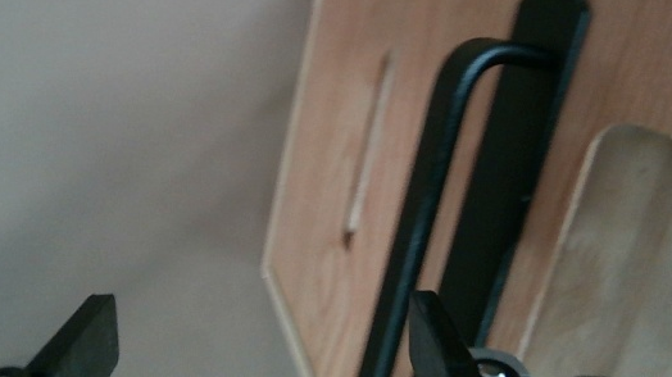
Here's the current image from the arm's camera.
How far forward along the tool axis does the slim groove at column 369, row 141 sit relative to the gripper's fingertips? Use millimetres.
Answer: Roughly 101 millimetres.
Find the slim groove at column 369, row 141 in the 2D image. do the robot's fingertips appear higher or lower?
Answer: Lower.
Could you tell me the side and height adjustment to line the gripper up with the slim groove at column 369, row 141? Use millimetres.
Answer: Right by 51 millimetres and up by 23 millimetres.
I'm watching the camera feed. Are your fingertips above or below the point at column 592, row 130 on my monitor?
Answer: Below.
